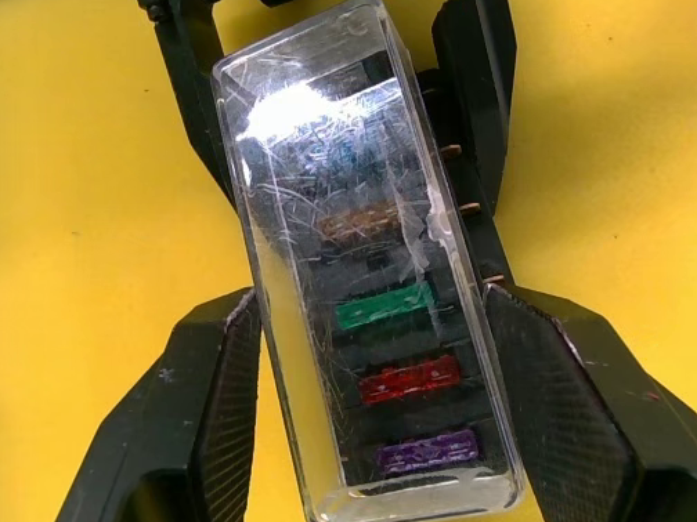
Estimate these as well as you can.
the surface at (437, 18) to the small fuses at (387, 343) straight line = 72 mm.
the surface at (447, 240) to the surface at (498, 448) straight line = 38 mm.
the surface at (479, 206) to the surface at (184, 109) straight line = 73 mm.
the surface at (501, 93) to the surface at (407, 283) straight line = 47 mm.
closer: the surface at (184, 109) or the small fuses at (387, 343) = The small fuses at (387, 343).
